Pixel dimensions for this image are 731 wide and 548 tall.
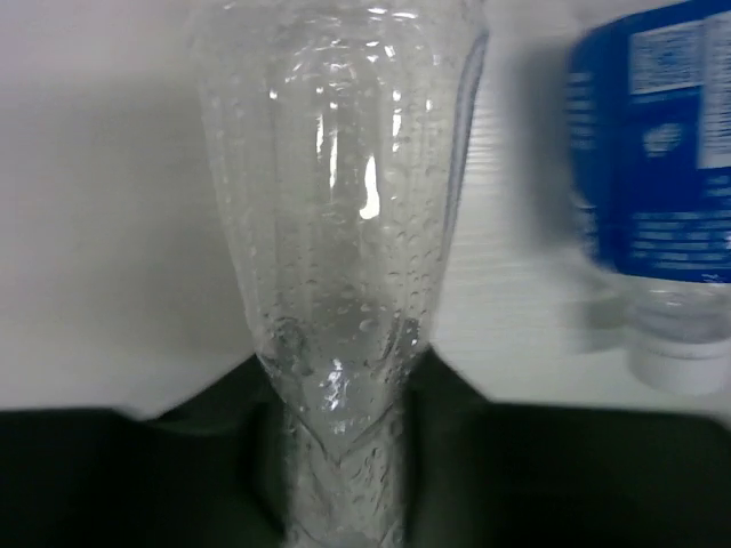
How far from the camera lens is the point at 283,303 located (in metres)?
0.152

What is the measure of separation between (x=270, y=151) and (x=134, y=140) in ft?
0.145

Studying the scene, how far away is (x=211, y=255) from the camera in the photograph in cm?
15.4

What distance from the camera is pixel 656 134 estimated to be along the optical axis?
0.113 meters

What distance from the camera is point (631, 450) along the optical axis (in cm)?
3.2

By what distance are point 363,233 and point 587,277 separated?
9.1 centimetres

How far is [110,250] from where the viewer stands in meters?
0.149

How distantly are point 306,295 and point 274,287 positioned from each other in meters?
0.011

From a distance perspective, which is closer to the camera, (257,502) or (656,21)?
(257,502)

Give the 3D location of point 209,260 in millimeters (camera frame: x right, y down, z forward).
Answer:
(-55, -7, 154)

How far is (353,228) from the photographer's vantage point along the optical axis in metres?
0.149

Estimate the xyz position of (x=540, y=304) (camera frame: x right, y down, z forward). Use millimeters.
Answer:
(67, 9, 174)

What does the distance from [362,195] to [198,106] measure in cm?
5.9

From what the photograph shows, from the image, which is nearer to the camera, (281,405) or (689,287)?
(281,405)

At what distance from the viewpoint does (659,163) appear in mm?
114

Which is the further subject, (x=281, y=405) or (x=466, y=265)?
(x=466, y=265)

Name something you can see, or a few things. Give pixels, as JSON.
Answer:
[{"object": "clear bottle", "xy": [344, 228]}]

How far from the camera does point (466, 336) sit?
0.174m
